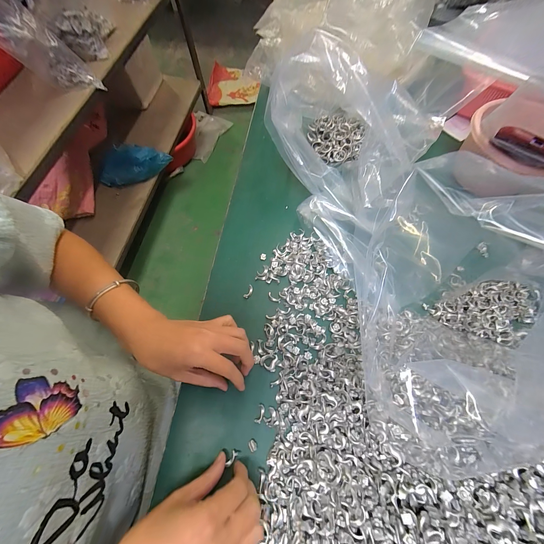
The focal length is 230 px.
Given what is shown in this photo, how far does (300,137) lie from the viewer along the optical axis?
0.325 meters

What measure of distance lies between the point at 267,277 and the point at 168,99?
4.514ft

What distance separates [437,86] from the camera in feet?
1.393

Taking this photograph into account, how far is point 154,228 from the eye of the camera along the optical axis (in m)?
1.190

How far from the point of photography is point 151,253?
1.111m

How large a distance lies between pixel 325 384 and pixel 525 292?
30.5 centimetres

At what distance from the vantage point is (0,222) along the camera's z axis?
0.185 m

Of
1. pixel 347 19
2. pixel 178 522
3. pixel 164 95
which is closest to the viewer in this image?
pixel 178 522

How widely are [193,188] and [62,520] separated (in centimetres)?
132.6

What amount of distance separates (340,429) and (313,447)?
35 millimetres

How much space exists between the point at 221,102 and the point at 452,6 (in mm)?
1317

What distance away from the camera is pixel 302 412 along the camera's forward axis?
0.259m

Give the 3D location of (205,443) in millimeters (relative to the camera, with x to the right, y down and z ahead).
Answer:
(-74, 192, 262)

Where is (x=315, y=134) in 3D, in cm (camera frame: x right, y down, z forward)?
(8.2, -25.7, 43.6)

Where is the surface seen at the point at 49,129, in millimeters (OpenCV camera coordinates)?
(-695, -446, 729)

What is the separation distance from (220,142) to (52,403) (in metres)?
1.539

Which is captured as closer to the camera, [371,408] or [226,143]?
[371,408]

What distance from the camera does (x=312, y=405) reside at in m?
0.265

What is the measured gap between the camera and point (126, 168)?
39.12 inches

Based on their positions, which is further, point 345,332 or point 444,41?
point 444,41

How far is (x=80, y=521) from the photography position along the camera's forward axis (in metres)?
0.169

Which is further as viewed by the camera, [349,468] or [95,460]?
[349,468]

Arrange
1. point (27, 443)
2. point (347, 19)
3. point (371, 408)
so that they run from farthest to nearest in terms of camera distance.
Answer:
point (347, 19) > point (371, 408) > point (27, 443)
